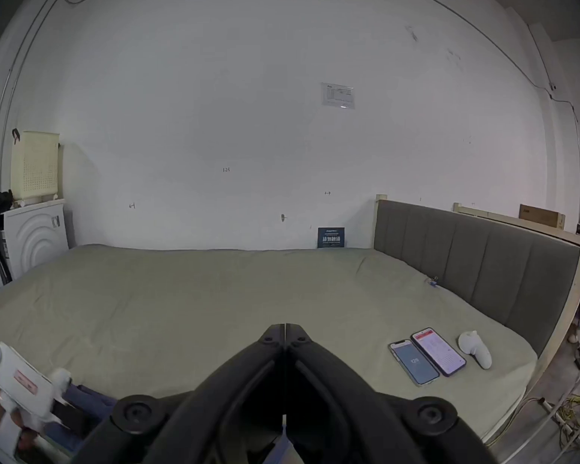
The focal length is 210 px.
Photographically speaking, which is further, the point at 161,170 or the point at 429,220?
the point at 161,170

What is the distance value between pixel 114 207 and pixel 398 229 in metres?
1.728

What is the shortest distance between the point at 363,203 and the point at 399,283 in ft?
2.318

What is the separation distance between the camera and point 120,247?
42.72 inches

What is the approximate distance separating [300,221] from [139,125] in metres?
1.211

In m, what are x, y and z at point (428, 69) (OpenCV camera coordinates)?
(1.153, -1.352, 1.182)

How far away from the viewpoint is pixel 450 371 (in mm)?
325

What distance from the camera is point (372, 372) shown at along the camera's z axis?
37.3 centimetres

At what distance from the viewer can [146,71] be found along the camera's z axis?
3.021 ft

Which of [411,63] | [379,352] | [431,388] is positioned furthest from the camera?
[411,63]

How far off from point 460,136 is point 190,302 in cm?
220.3

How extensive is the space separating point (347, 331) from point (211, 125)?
1.224 m

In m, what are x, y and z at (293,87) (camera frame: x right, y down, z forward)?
(0.023, -0.880, 1.113)

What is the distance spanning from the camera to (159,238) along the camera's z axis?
3.873 ft

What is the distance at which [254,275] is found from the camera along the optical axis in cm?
86.3

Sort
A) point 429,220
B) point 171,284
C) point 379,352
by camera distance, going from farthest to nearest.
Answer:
point 429,220 → point 171,284 → point 379,352

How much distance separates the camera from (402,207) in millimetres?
996

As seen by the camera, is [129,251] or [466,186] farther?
[466,186]

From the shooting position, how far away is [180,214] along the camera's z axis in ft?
3.854

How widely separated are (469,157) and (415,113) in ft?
2.363

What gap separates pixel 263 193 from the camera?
1.227 metres

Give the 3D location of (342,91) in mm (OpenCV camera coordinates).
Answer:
(340, -907, 1158)

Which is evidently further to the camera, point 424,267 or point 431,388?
point 424,267
